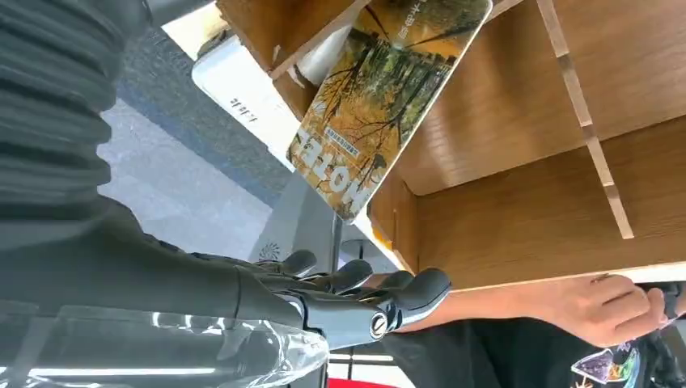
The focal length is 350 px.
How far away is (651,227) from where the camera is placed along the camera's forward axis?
151 mm

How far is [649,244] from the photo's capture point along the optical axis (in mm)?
149

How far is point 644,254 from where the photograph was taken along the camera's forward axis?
0.485 ft

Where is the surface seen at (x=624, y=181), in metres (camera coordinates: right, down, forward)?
(0.135, -0.007, 0.167)

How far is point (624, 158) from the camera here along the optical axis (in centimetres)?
17.2

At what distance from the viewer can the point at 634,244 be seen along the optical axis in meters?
0.152

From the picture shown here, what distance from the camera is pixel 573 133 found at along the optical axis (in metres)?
0.186

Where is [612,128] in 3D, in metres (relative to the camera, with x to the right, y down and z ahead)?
(0.139, -0.035, 0.178)

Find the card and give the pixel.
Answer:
(387,97)

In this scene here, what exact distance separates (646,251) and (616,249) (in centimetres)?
1.0

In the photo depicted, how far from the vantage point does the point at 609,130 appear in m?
0.180

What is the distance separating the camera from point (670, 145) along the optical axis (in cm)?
16.3
